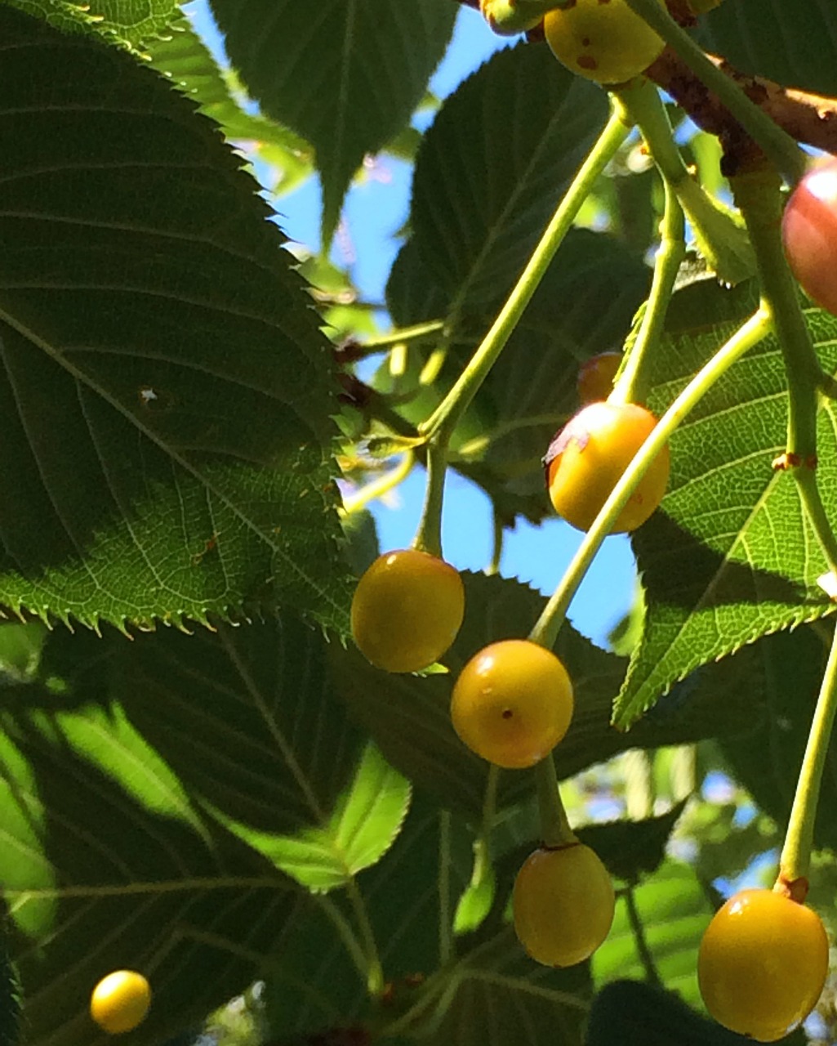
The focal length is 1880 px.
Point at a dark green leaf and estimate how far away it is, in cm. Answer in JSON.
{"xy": [590, 727], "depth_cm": 21.3}
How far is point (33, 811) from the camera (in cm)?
22.9
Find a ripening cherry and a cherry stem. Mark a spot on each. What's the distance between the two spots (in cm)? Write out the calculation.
Ripening cherry: pixel (512, 703), depth ≈ 14.6 cm
Cherry stem: pixel (504, 331), depth ≈ 17.2 cm
Difference across the image ≈ 3.2 cm
Depth difference = 17.2 - 14.6 = 2.6 cm
Total distance = √(difference across the image² + depth difference²) = √(3.2² + 2.6²) = 4.1 cm
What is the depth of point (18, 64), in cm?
15.8
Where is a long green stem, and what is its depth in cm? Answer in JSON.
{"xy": [638, 469], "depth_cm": 14.9}
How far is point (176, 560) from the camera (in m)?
0.163
